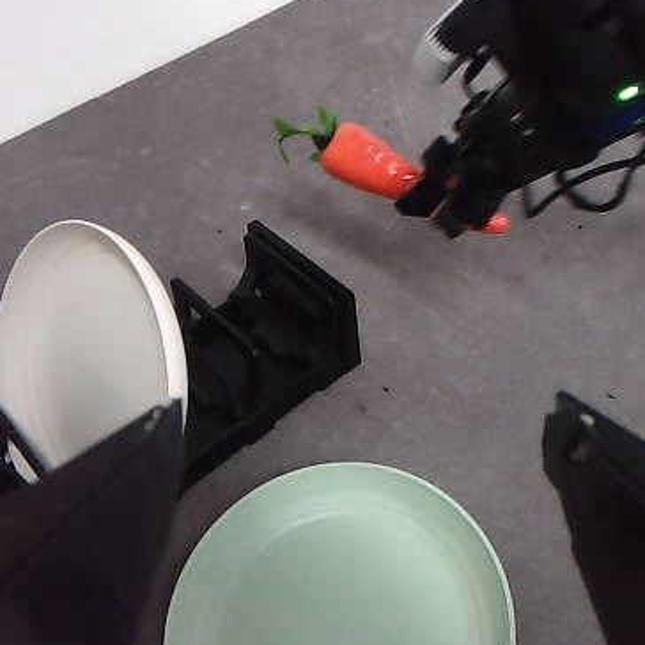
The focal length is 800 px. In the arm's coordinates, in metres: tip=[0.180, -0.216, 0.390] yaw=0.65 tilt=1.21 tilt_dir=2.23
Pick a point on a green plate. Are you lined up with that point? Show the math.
Green plate: at (344, 573)
Spot straight below the gripper: below the picture
Offset right in the picture ≈ -0.031 m
Offset up in the picture ≈ 0.169 m
Picture right, in the arm's axes = (cos(yaw), sin(yaw)) = (cos(0.65), sin(0.65)) = (0.796, 0.605)
Picture up, in the arm's axes = (-sin(yaw), cos(yaw)) = (-0.605, 0.796)
Move = offset right × picture right + offset up × picture up = -0.031 × (0.796, 0.605) + 0.169 × (-0.605, 0.796) = (-0.127, 0.116) m
New position = tip + move = (0.180, -0.216) + (-0.127, 0.116) = (0.053, -0.100) m
Distance to move = √((-0.127)² + 0.116²) = 0.172 m
Lined up (within 0.02 m)? 0.172 ≥ 0.02, so no
